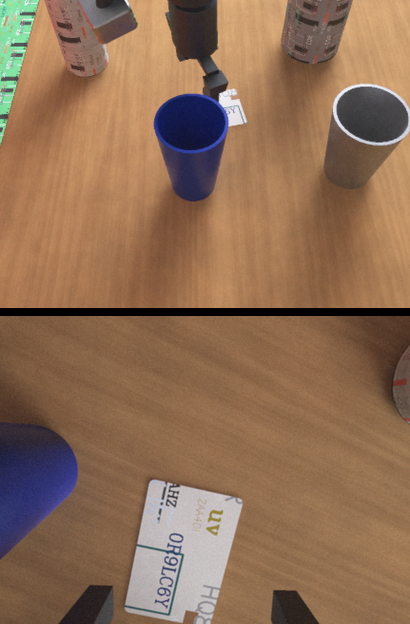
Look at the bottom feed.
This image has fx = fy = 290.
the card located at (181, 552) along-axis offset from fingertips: 5.1cm
